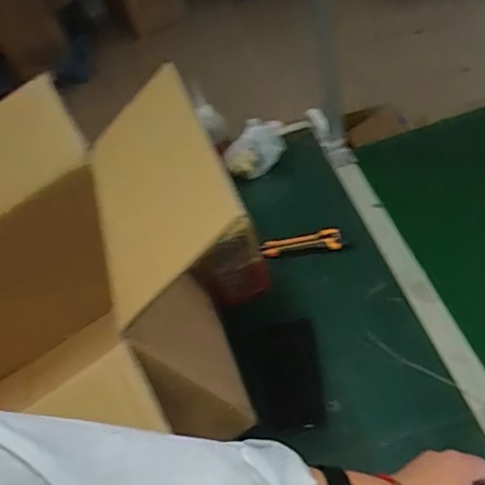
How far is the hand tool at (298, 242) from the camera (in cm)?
88.3
